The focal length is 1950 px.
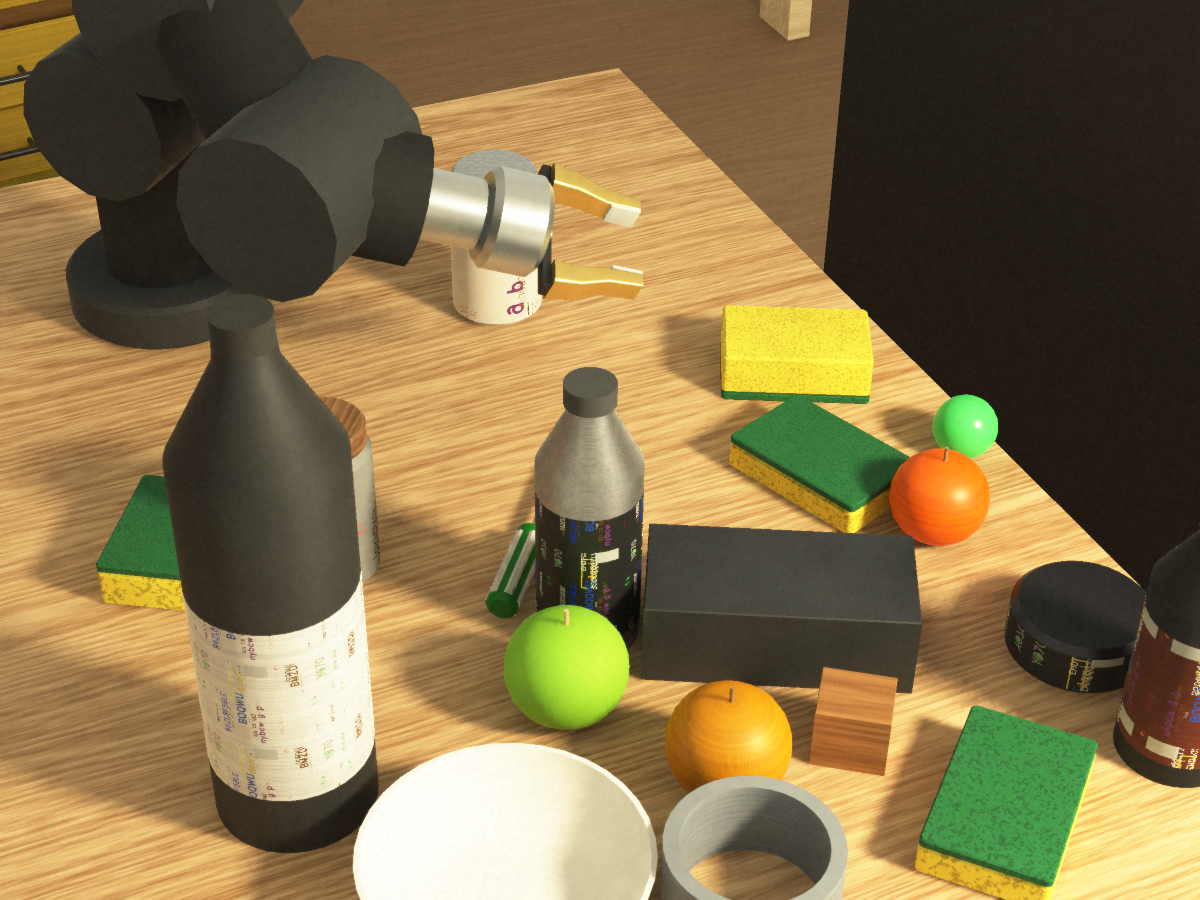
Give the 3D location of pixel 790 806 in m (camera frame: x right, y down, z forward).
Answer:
(0.098, 0.183, 1.004)

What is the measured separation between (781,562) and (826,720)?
112 mm

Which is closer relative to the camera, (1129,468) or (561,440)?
(561,440)

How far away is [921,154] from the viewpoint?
1789 millimetres

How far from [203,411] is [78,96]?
19.25 inches

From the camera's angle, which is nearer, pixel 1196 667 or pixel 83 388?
pixel 1196 667

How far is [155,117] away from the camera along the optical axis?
1.283 metres

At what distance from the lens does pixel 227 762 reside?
100.0 cm

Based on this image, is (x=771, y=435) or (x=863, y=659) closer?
(x=863, y=659)

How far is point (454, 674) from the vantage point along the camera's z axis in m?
1.137

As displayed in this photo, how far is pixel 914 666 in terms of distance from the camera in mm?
1115

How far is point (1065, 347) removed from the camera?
1.652 metres

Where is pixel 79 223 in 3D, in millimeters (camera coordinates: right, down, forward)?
(-409, -178, 1536)

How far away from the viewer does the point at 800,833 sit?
101.0 centimetres

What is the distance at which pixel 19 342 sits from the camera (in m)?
1.403

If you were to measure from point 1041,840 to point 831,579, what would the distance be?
0.196 meters

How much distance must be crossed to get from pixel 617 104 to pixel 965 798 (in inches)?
33.45
